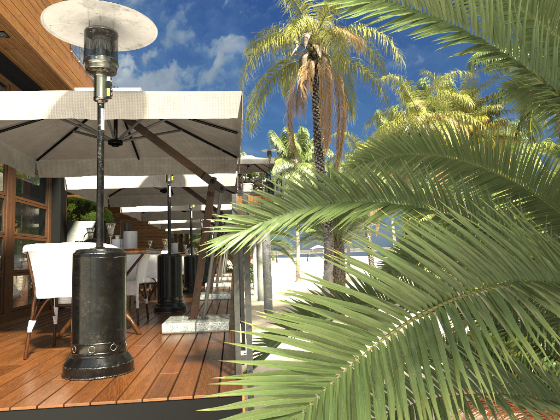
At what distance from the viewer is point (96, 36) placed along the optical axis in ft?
9.80

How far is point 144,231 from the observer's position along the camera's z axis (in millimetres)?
20168

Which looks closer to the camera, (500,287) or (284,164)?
(500,287)

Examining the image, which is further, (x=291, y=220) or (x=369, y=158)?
(x=369, y=158)

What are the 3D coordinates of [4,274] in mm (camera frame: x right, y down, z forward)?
(-3166, 850, 5563)

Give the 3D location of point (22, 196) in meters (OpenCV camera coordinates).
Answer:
(-3.26, -0.06, 6.14)

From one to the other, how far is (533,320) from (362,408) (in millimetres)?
2141

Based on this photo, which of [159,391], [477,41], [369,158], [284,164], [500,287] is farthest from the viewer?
[284,164]

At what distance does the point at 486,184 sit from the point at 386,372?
2.33 meters

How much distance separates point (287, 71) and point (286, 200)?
1819 centimetres

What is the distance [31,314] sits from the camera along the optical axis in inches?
134

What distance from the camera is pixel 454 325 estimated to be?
45.8 inches

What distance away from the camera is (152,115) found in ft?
11.5

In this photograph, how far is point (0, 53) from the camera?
5305 millimetres

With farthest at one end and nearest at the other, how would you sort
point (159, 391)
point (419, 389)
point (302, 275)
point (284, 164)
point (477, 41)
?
point (302, 275) → point (284, 164) → point (159, 391) → point (477, 41) → point (419, 389)

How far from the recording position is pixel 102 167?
2.99 m

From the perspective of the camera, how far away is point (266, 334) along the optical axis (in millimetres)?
1033

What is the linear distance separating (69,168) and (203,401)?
4278 mm

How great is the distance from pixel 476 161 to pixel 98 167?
2.44m

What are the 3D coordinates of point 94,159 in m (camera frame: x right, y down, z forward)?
(-2.22, -0.49, 5.79)

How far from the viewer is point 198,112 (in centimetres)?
356

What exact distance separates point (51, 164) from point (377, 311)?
215 inches
